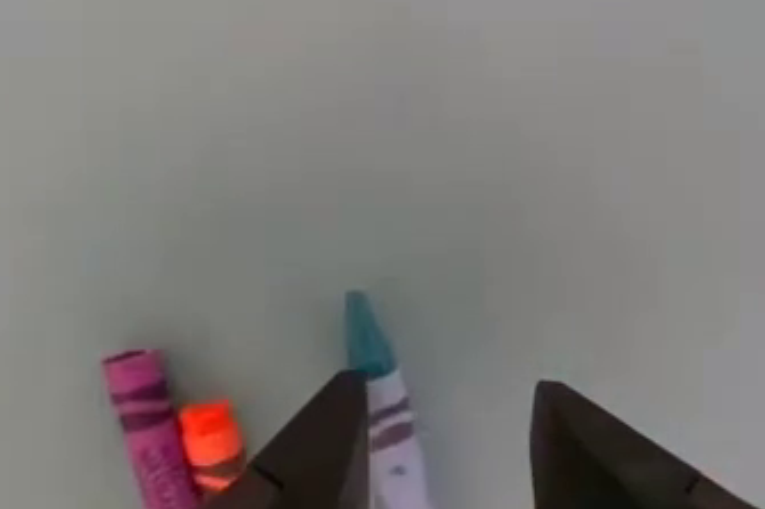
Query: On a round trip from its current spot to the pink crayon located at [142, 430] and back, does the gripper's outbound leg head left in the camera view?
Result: yes
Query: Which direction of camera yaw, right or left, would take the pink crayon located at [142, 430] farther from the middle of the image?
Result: right
